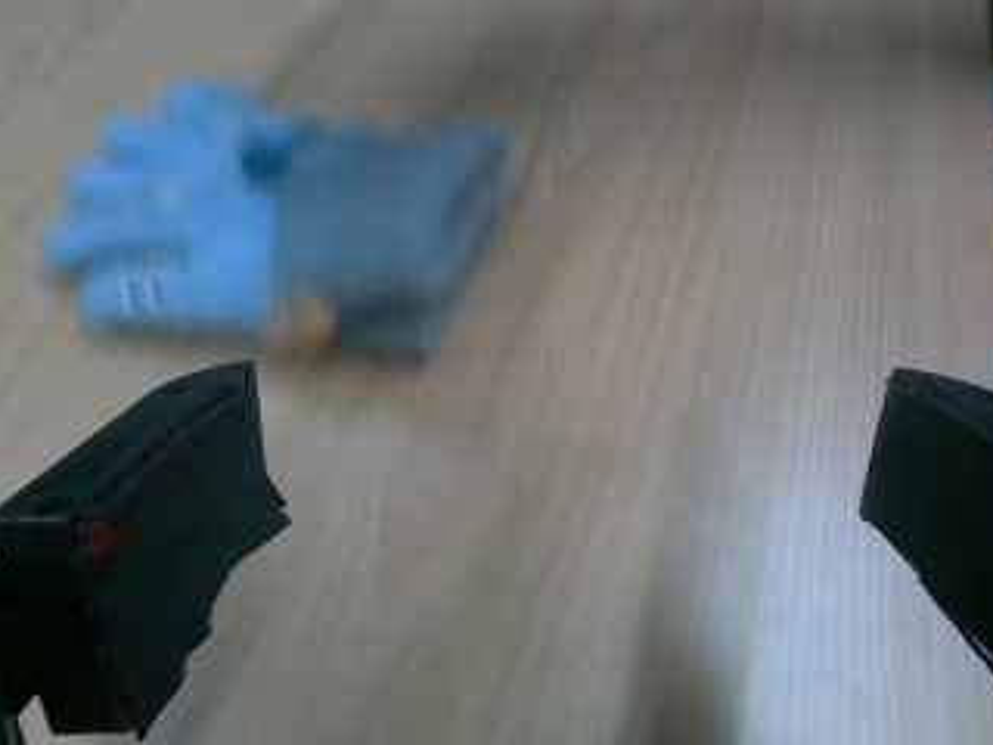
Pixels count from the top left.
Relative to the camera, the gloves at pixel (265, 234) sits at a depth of 18 centimeters.
